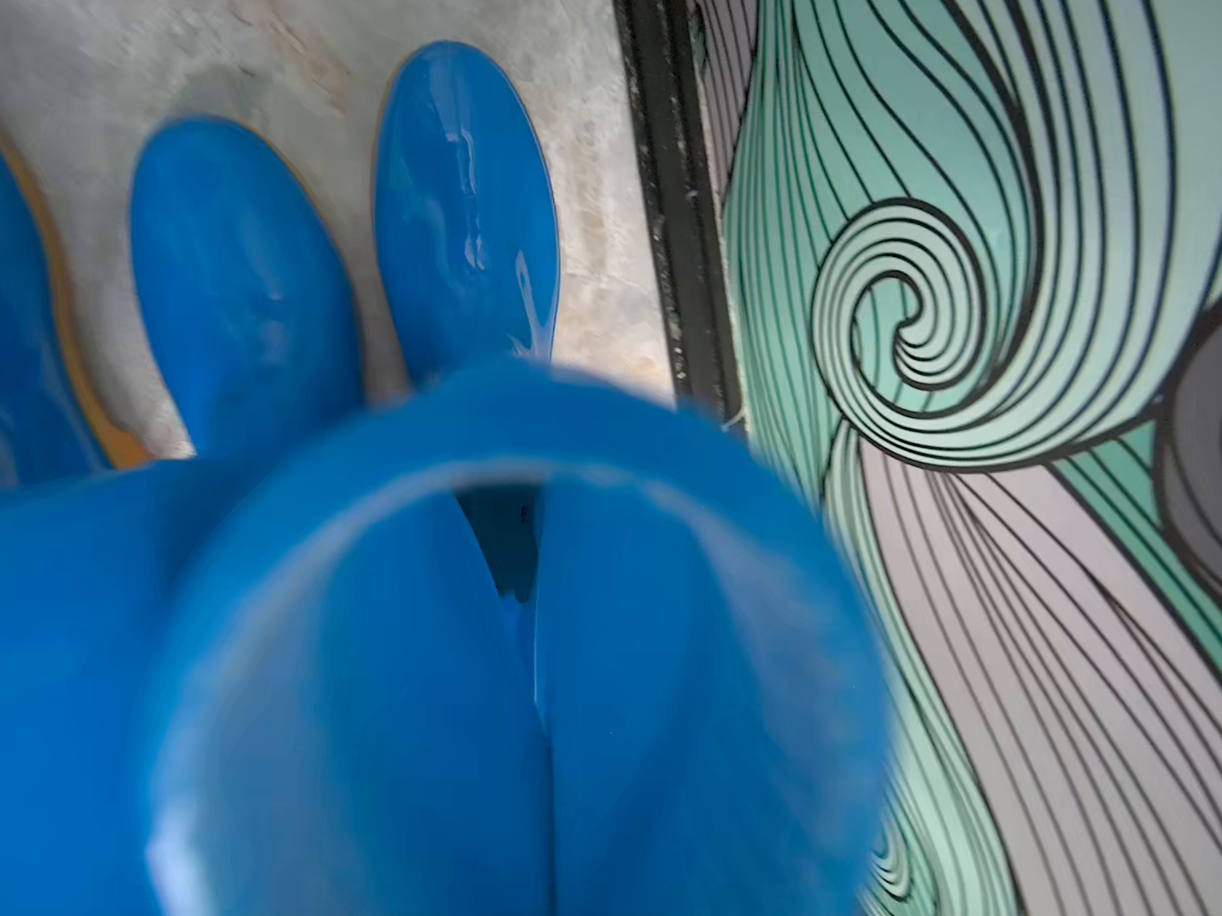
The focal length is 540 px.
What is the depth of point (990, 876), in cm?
29.0
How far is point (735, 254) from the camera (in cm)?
34.9
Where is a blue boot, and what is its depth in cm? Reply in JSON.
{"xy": [242, 274], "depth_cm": 21.5}
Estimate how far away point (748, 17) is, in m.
0.29
